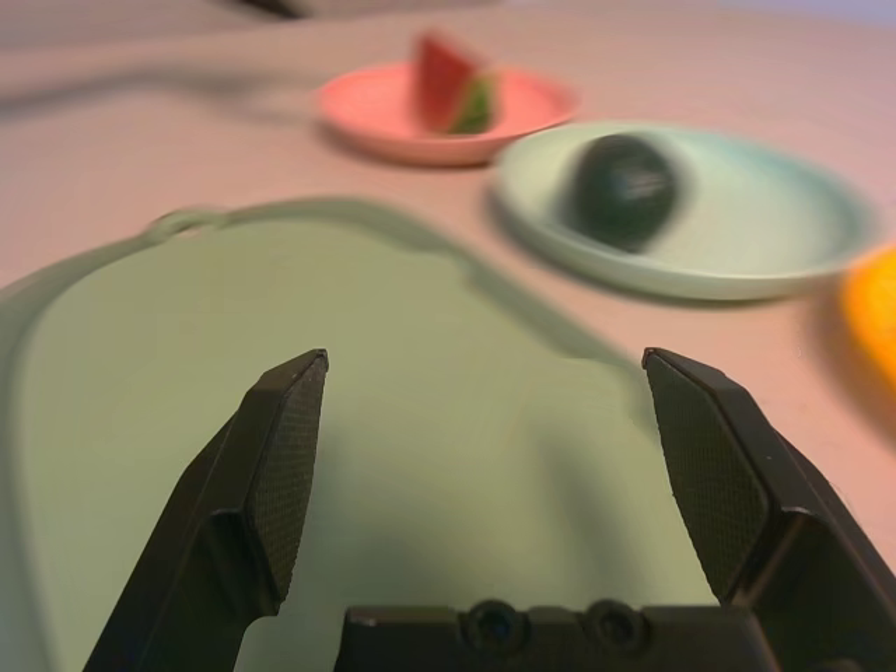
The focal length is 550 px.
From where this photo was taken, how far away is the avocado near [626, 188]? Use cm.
24.2
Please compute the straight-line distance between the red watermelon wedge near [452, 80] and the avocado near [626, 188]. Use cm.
17.7
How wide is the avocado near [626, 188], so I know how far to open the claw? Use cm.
4.8
